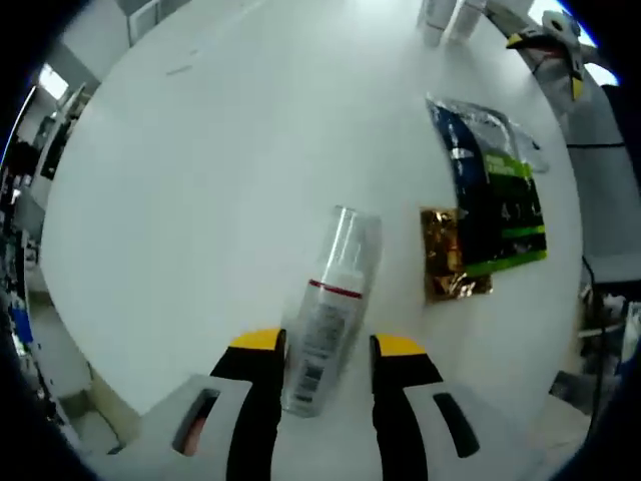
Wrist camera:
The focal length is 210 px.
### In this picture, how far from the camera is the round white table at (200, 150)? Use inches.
6

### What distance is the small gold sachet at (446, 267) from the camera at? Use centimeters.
12

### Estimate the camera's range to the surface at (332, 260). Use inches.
4

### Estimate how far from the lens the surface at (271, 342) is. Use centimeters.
9

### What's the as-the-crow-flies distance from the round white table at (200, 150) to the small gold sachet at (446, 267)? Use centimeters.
20

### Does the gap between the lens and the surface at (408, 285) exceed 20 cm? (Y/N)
N.

